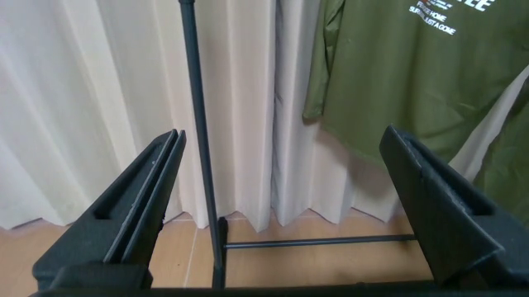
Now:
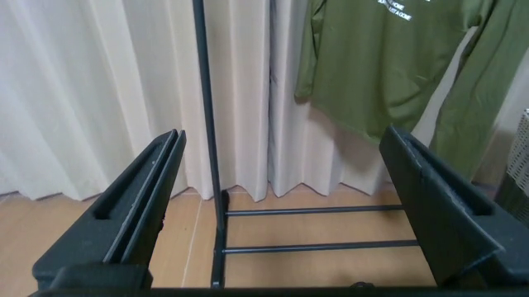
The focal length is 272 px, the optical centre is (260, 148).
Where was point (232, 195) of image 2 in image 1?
[231, 223]
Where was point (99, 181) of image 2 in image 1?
[83, 205]
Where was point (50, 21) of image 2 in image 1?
[13, 31]
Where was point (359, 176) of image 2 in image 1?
[372, 202]
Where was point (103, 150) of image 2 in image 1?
[85, 175]
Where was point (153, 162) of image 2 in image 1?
on the gripper
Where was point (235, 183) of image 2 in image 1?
[235, 209]
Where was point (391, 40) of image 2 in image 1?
[426, 59]
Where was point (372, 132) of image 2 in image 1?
hidden
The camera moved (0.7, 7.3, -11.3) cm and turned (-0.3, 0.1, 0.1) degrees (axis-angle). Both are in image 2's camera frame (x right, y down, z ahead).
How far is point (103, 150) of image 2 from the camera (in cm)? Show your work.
Same point in image 1: (85, 175)
Lens distortion: small
Without the rotation = (85, 175) rotated by (0.3, -0.1, -0.1) degrees = (84, 174)
Shift in y = 174 − 150 = 24 px
Pixels from centre = 174 − 148 = 26 px
Depth = (focal length × move down − pixels from centre × move ahead) ÷ shift = (272 × 7.3 − 26 × (-11.3)) ÷ 24 = (1985.6 − (-293.8)) ÷ 24 = 2279.4 ÷ 24 = 95.0 cm
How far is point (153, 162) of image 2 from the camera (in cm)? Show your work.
Same point in image 1: it moves with the camera, so can't triangulate
Depth by eye ≈ 12.7 cm
